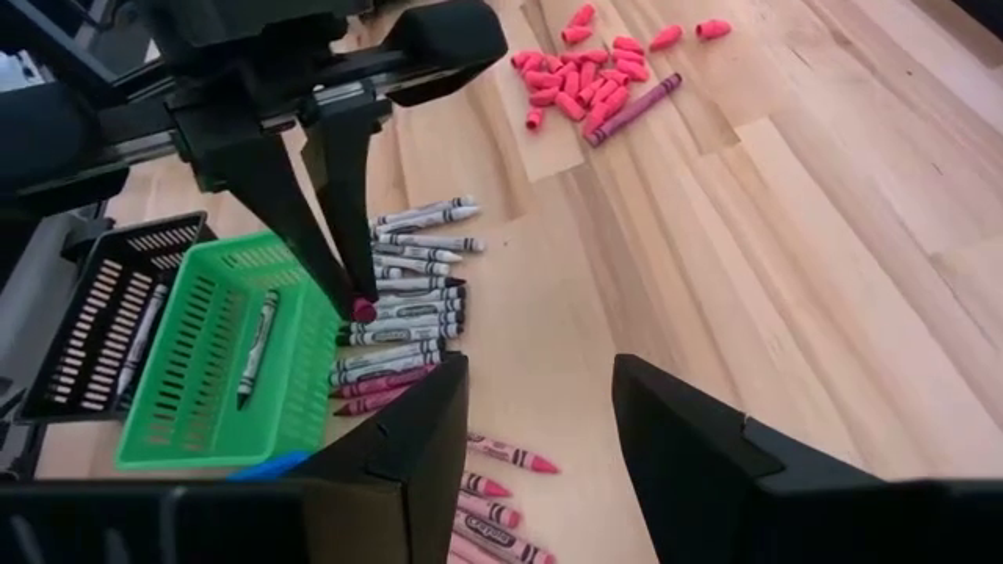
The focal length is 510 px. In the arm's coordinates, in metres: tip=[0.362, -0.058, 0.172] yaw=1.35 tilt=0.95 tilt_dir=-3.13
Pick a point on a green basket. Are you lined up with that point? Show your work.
Green basket: pixel (190, 431)
Where the gripper would land if lowered vertically: (629, 499)
Gap right in the picture ≈ -0.275 m
Gap up in the picture ≈ 0.052 m
Picture right, in the arm's axes = (cos(yaw), sin(yaw)) = (cos(1.35), sin(1.35)) = (0.219, 0.976)
Picture up, in the arm's axes = (-sin(yaw), cos(yaw)) = (-0.976, 0.219)
Move = gap right × picture right + gap up × picture up = -0.275 × (0.219, 0.976) + 0.052 × (-0.976, 0.219) = (-0.111, -0.257) m
New position = tip + move = (0.362, -0.058) + (-0.111, -0.257) = (0.251, -0.315) m
Distance to move = √((-0.111)² + (-0.257)²) = 0.280 m
Lined up (within 0.02 m)? 0.280 ≥ 0.02, so no
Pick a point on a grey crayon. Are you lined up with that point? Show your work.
Grey crayon: pixel (430, 345)
Where the gripper would land if lowered vertically: (629, 499)
Gap right in the picture ≈ -0.110 m
Gap up in the picture ≈ 0.095 m
Picture right, in the arm's axes = (cos(yaw), sin(yaw)) = (cos(1.35), sin(1.35)) = (0.219, 0.976)
Picture up, in the arm's axes = (-sin(yaw), cos(yaw)) = (-0.976, 0.219)
Move = gap right × picture right + gap up × picture up = -0.110 × (0.219, 0.976) + 0.095 × (-0.976, 0.219) = (-0.117, -0.087) m
New position = tip + move = (0.362, -0.058) + (-0.117, -0.087) = (0.245, -0.145) m
Distance to move = √((-0.117)² + (-0.087)²) = 0.146 m
Lined up (within 0.02 m)? 0.146 ≥ 0.02, so no
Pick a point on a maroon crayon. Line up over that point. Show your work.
Maroon crayon: pixel (638, 107)
Where the gripper would land if lowered vertically: (629, 499)
Gap right in the picture ≈ 0.042 m
Gap up in the picture ≈ 0.255 m
Picture right, in the arm's axes = (cos(yaw), sin(yaw)) = (cos(1.35), sin(1.35)) = (0.219, 0.976)
Picture up, in the arm's axes = (-sin(yaw), cos(yaw)) = (-0.976, 0.219)
Move = gap right × picture right + gap up × picture up = 0.042 × (0.219, 0.976) + 0.255 × (-0.976, 0.219) = (-0.240, 0.097) m
New position = tip + move = (0.362, -0.058) + (-0.240, 0.097) = (0.122, 0.039) m
Distance to move = √((-0.240)² + 0.097²) = 0.259 m
Already lined up (within 0.02 m)? 0.259 ≥ 0.02, so no
